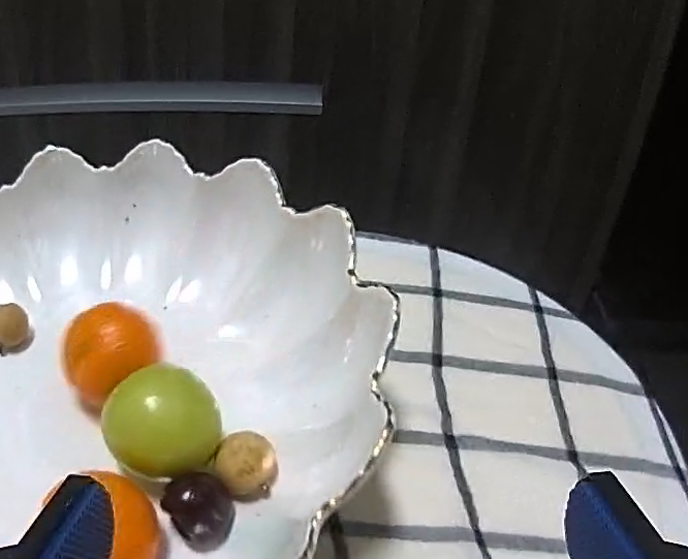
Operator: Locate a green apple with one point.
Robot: column 163, row 417
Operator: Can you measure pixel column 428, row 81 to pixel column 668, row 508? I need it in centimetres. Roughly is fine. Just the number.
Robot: 57
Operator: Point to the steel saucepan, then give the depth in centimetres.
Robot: not in frame
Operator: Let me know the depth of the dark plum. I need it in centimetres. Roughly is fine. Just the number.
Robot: 22
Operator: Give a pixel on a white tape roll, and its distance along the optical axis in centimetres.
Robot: white tape roll not visible
